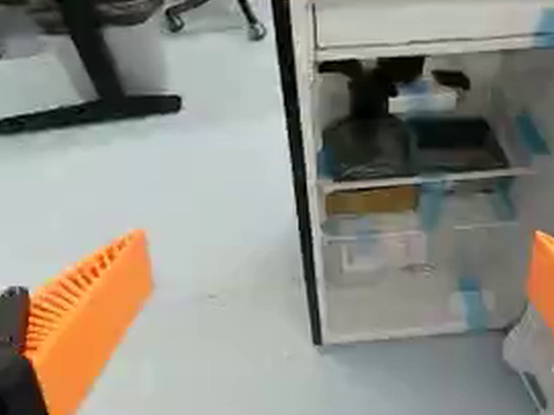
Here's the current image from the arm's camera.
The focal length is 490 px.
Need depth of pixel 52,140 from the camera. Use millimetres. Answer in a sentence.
The z-distance from the camera to pixel 52,140 is 1543 millimetres.
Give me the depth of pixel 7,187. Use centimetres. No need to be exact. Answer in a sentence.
Along the camera's viewing axis, pixel 7,187 is 141 centimetres out.
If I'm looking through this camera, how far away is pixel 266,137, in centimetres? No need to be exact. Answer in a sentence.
Along the camera's viewing axis, pixel 266,137 is 146 centimetres out.
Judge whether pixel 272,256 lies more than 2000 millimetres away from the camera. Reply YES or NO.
NO
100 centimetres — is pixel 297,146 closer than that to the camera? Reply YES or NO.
YES
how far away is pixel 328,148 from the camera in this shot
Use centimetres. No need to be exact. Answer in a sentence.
Pixel 328,148 lies at roughly 85 centimetres from the camera.
